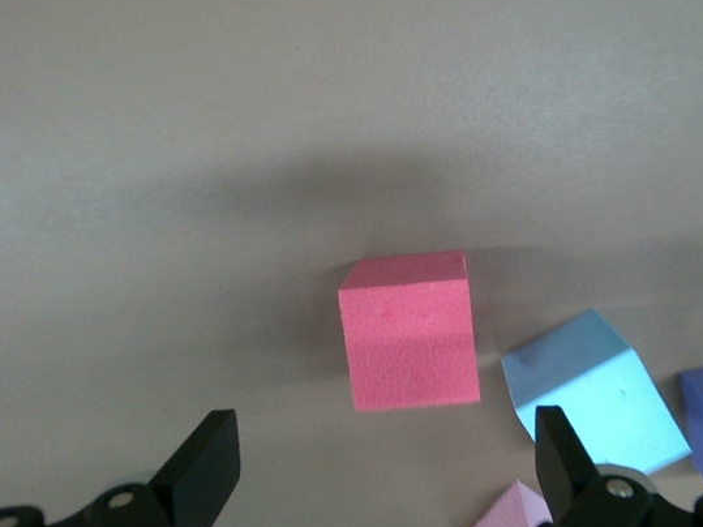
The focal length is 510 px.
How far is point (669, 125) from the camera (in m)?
0.262
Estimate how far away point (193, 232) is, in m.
0.282
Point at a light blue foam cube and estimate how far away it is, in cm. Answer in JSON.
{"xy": [581, 368], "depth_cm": 23.6}
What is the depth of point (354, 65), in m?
0.263
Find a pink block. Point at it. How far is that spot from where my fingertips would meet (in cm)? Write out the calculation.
Where the fingertips would meet: at (387, 416), depth ~ 16.4 cm
Pink block: at (404, 305), depth ~ 22.7 cm
Forward = object depth - fingertip depth = 22.7 - 16.4 = 6.3 cm
Right of the fingertips ~ 0.4 cm
Down from the fingertips ~ -2.7 cm
Distance = sqrt(forward**2 + right**2 + down**2) = sqrt(6.3**2 + 0.4**2 + (-2.7)**2) = 6.9 cm
